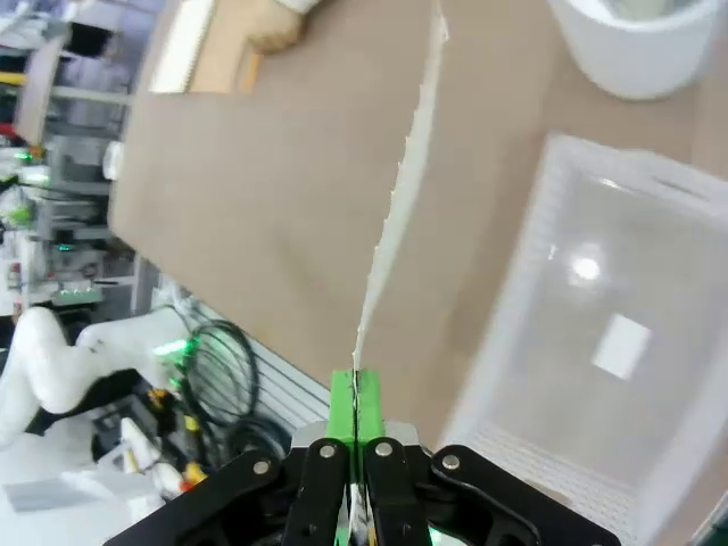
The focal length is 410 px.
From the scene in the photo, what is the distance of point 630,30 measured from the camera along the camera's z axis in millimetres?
179

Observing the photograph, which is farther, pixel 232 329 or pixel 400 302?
pixel 232 329

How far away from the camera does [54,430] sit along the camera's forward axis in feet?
7.677

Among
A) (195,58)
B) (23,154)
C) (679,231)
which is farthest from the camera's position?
(23,154)

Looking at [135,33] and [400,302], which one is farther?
[135,33]

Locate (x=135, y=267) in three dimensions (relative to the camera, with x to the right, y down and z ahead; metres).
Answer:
(-1.533, -0.100, 2.487)

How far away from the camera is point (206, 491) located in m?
0.080

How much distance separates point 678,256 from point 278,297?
460mm

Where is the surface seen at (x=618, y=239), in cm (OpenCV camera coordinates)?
(21.9, -3.8, 31.1)

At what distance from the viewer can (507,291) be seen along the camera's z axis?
0.303m

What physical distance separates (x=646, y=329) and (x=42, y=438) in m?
3.457

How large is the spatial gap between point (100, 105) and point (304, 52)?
146.44 inches

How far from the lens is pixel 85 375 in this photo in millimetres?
681

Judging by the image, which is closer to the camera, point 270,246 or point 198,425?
point 270,246

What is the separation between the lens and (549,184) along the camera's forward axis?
11.31 inches

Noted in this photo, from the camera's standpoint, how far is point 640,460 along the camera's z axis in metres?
0.305

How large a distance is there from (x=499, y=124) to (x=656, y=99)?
0.157m

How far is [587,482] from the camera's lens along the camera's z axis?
32.6 centimetres

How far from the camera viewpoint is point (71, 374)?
2.117 ft

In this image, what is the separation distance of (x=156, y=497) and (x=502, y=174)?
1070 millimetres

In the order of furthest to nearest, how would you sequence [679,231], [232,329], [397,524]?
[232,329]
[679,231]
[397,524]

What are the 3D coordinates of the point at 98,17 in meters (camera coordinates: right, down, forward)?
(-2.363, -2.352, 2.558)

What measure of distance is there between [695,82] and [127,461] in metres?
1.481
